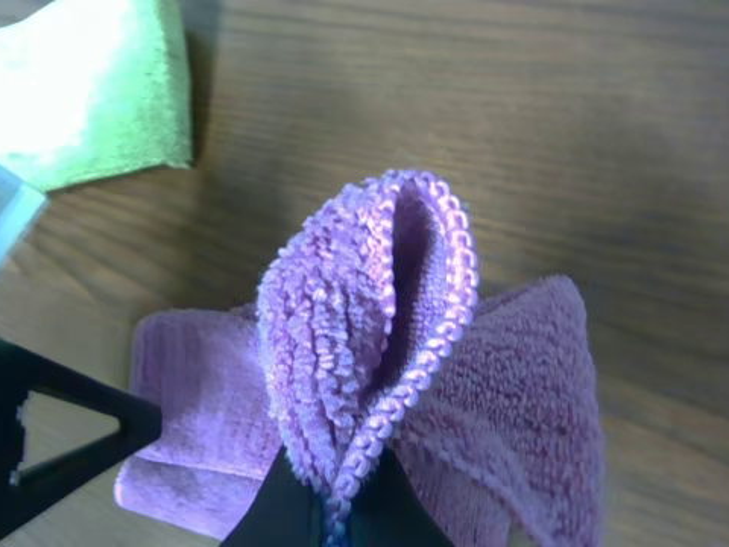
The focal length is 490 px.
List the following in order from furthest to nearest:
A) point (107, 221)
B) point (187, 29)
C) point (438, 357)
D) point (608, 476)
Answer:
point (187, 29) → point (107, 221) → point (608, 476) → point (438, 357)

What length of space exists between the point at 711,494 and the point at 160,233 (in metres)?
0.286

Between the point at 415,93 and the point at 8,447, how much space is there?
240mm

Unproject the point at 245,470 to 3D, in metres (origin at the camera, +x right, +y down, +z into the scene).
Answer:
(-0.053, 0.088, 0.216)

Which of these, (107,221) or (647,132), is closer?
(647,132)

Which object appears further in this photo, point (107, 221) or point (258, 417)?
point (107, 221)

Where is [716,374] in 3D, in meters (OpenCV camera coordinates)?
(0.129, 0.037, 0.190)

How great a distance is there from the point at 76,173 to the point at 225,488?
0.683 ft

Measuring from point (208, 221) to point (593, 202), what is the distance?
0.199 m

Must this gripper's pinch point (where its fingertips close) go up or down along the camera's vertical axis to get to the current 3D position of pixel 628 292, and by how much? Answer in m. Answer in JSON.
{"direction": "up", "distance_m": 0.027}

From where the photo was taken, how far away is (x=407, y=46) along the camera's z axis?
27.7 cm

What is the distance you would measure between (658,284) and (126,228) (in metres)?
0.284

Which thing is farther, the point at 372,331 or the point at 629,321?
the point at 629,321

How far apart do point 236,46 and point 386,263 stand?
286mm

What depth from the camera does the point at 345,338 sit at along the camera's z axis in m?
0.084

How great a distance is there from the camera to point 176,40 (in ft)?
1.004

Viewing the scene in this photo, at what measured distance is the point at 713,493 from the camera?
18.0 centimetres

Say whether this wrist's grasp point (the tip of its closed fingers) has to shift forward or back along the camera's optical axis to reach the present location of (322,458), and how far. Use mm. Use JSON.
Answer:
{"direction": "back", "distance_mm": 19}

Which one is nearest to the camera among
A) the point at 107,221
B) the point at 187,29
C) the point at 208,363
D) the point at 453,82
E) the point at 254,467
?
the point at 254,467

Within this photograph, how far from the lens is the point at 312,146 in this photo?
0.275 metres

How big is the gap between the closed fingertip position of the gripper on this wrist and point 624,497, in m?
0.145

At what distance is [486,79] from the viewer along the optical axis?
256 mm

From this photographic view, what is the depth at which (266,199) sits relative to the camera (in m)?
0.273

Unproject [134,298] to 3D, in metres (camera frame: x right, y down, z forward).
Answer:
(-0.136, 0.015, 0.280)

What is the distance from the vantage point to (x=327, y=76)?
287mm

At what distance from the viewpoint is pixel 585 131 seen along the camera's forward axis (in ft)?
0.762

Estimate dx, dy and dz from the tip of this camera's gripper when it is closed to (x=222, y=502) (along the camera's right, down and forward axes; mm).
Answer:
(-56, 68, 121)
